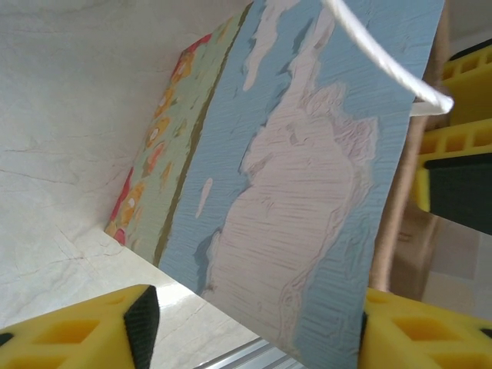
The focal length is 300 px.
The white twine handle sits 76 mm from the gripper's fingertips.
